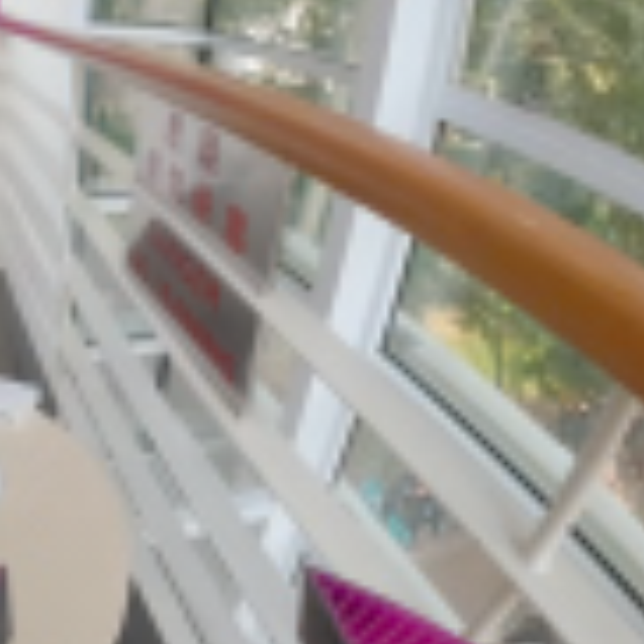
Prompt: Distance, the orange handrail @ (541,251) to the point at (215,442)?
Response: About 2931 mm.

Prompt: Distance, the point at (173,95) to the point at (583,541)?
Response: About 1388 mm.

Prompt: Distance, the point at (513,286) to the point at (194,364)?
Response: About 529 mm.

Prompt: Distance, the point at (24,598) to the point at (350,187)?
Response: About 485 mm.

